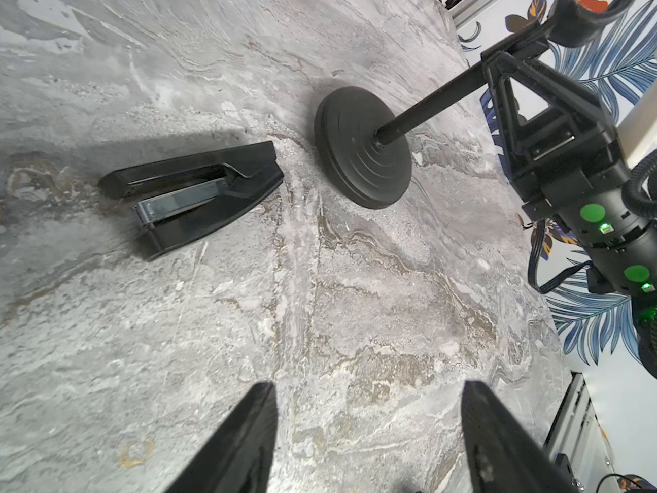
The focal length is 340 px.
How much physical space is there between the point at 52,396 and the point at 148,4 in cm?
23.1

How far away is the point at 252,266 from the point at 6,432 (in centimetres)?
13.0

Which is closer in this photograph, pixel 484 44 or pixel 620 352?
pixel 620 352

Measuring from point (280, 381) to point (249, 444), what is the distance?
171mm

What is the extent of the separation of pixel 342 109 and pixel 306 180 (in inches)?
3.23

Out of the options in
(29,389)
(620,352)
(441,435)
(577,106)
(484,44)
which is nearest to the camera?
(29,389)

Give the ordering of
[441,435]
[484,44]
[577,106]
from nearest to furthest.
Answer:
[577,106] < [441,435] < [484,44]

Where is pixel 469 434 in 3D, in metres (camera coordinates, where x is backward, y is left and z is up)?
(-0.091, -0.038, -0.046)

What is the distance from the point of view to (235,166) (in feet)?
0.750

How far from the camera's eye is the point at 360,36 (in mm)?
406

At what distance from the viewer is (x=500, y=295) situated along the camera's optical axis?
19.31 inches

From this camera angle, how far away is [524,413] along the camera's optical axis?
45.3 centimetres

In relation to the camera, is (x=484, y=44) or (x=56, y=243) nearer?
(x=56, y=243)

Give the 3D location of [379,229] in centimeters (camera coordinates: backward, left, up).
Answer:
(-34.7, -5.3, 1.8)

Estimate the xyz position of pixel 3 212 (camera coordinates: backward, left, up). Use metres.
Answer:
(-0.181, 0.151, 0.016)

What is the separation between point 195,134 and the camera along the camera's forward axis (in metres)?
0.246

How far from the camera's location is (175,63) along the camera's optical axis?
24.6 cm

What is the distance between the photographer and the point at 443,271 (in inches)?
15.96

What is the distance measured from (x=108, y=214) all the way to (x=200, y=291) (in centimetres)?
6.4

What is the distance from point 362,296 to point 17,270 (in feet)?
0.725

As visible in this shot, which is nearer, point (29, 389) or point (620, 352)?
point (29, 389)

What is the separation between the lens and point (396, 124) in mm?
302

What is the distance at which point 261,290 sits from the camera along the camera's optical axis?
253mm
